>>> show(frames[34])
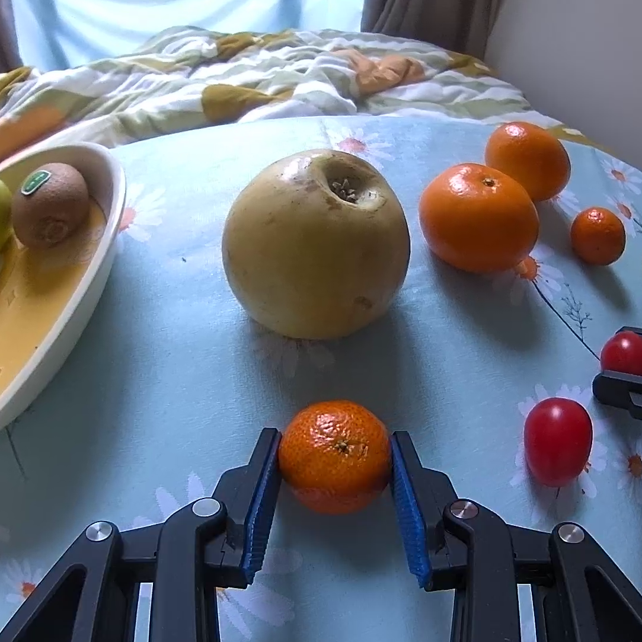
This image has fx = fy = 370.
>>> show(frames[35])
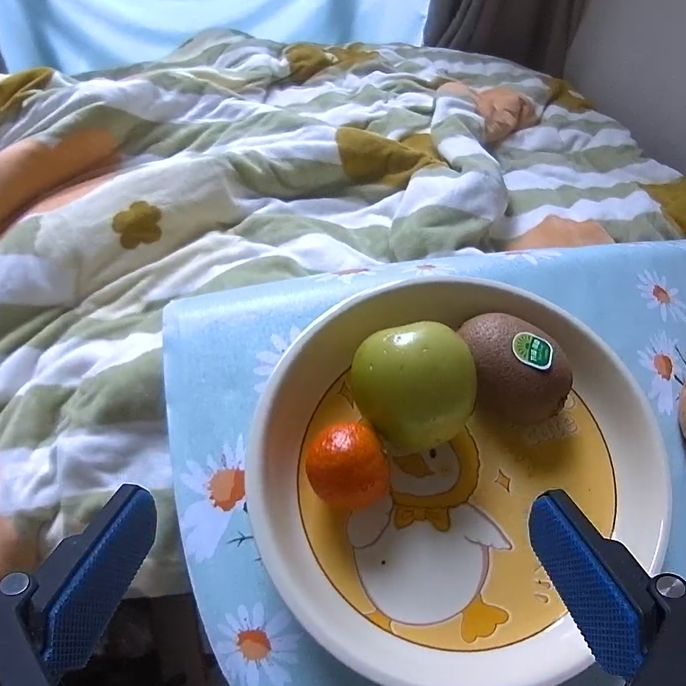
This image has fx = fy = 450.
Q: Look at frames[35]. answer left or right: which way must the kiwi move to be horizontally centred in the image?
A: left
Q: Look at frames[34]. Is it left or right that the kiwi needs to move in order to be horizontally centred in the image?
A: right
